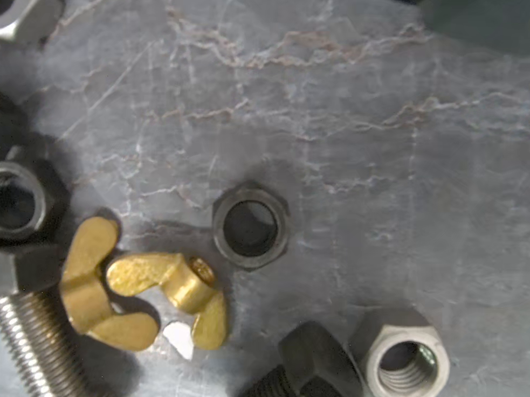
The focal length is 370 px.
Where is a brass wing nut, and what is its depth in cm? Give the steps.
Location: (185, 279)
Opposite edges: (127, 255), (226, 321)
Apparent size = √((226 - 127)² + (321 - 255)²) = 119 px
Physical size ≈ 3.4 cm
Depth = focal length × physical size / apparent size = 370 × 3.4 / 119 = 10.6 cm
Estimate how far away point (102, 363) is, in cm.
12.1
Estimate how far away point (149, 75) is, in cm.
10.2
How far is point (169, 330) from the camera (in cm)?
11.7
